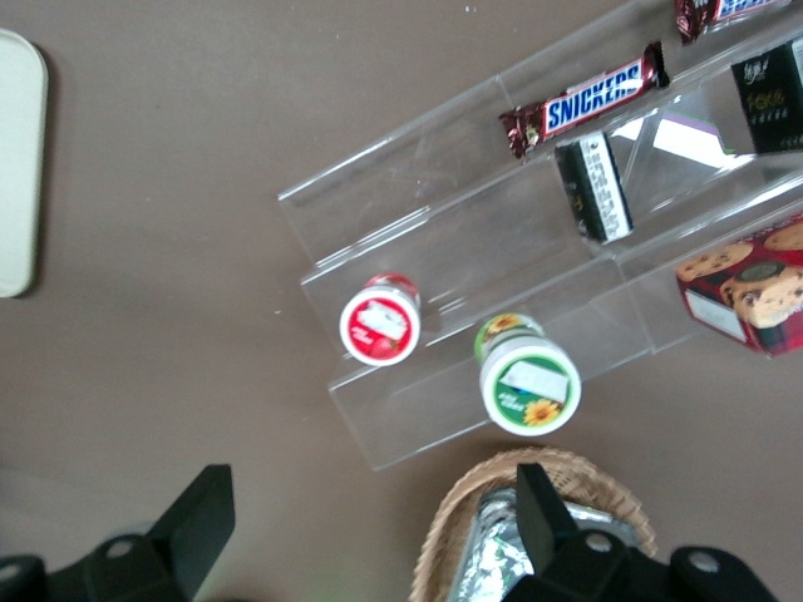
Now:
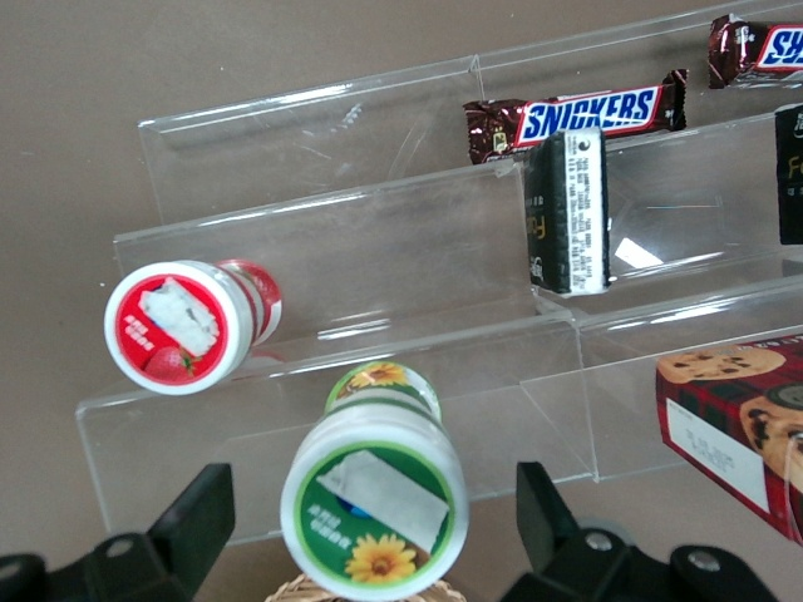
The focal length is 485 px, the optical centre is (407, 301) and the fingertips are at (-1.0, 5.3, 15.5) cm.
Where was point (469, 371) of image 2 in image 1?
[555, 305]
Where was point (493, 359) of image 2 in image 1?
[568, 293]
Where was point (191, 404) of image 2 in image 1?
[395, 368]
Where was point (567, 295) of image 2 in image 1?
[606, 242]
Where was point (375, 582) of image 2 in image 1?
[540, 424]
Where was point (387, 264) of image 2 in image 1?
[479, 249]
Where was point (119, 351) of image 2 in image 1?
[354, 349]
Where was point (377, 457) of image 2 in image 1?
[526, 362]
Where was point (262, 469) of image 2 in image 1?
[443, 397]
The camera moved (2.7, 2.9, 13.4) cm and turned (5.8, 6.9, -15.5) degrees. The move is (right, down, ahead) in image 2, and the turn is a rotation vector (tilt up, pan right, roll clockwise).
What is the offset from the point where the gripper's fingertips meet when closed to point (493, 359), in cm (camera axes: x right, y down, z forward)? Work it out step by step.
Same point in image 1: (568, 293)
Lens distortion: small, but the shift is too small to rely on once the turn is undone
Estimated depth ≈ 21.9 cm
Right of the camera = (x - centre x) · depth / focal length = (493 - 407) · 21.9 / 485 = 3.9 cm
Down from the camera = (y - centre y) · depth / focal length = (359 - 301) · 21.9 / 485 = 2.6 cm
From the fingertips = (right, down, depth) - fingertips = (3.9, 2.6, 21.9) - (-1.0, 5.3, 15.5) = (4.9, -2.7, 6.4) cm
Would the fingertips close on that exact spot? no
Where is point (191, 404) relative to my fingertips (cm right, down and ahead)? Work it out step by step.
Same point in image 1: (395, 368)
Lens distortion: small
Corrected for the turn = (395, 368) rotated by (-5.8, -6.9, 15.5) degrees = (311, 406)
Parallax in x = 311 - 191 = 120 px
Pixels from centre = 311 - 407 = -96 px
Depth = (focal length · move right - pixels from centre · move ahead) / parallax = (485 · 2.7 - (-96) · 13.4) / 120 = (1309.5 - (-1286.4)) / 120 = 2595.9 / 120 = 21.6 cm
Right of the camera = (x - centre x) · depth / focal length = (191 - 407) · 21.6 / 485 = -9.6 cm
Down from the camera = (y - centre y) · depth / focal length = (404 - 301) · 21.6 / 485 = 4.6 cm
From the fingertips = (right, down, depth) - fingertips = (-9.6, 4.6, 21.6) - (-1.0, 5.3, 15.5) = (-8.6, -0.7, 6.1) cm
Would the fingertips close on that exact spot? no
